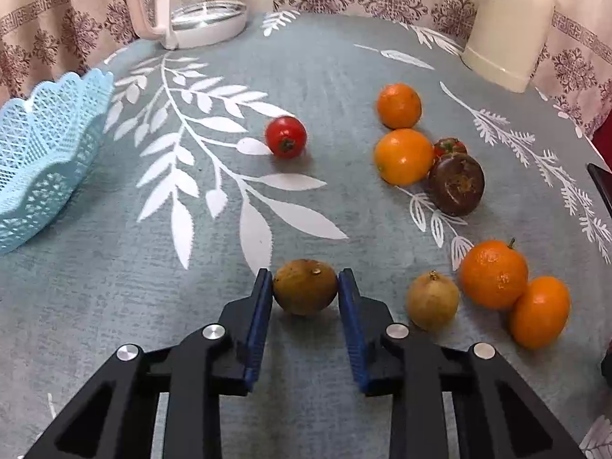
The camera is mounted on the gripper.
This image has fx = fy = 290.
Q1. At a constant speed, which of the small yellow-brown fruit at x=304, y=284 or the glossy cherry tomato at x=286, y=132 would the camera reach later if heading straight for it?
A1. the glossy cherry tomato

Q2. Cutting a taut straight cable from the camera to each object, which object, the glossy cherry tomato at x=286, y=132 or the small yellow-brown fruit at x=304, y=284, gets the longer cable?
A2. the glossy cherry tomato

